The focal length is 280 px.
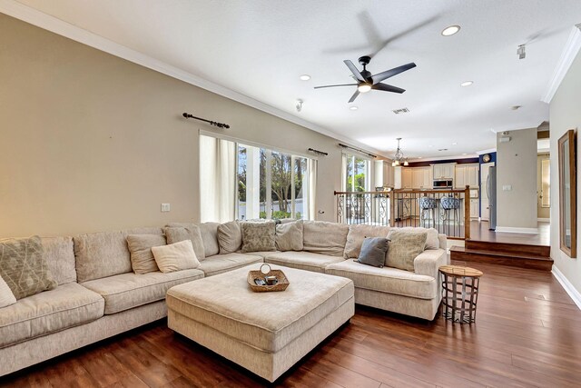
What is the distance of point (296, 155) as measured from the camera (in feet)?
20.7

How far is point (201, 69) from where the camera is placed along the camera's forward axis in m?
3.88

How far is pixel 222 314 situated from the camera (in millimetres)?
2115

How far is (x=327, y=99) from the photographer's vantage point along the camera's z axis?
5.05 m

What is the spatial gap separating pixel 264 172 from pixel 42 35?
358 centimetres

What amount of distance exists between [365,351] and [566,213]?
3.63 metres

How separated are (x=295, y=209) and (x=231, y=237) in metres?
2.47

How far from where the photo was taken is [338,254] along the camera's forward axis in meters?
4.00

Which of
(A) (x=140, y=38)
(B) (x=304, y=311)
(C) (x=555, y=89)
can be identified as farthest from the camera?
(C) (x=555, y=89)

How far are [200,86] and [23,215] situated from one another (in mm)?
2668

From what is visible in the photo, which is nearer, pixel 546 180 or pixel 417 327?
pixel 417 327

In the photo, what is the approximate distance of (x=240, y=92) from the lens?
4707 mm

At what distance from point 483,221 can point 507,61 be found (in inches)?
332

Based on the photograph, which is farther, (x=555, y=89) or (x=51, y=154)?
(x=555, y=89)

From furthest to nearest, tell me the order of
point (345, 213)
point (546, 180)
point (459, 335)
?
1. point (546, 180)
2. point (345, 213)
3. point (459, 335)

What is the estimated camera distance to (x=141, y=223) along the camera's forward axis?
3576 millimetres

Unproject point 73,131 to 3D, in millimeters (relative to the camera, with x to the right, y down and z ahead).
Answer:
(-2330, -674, 3025)

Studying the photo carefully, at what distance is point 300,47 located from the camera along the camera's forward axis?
3.27 m

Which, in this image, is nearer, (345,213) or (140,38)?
(140,38)

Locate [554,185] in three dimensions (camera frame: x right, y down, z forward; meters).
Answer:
(4.29, -0.13, 4.57)

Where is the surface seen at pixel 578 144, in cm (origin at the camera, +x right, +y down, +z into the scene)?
(333, -58, 325)

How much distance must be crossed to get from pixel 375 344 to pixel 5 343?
2749 mm

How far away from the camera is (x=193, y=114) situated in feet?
13.8
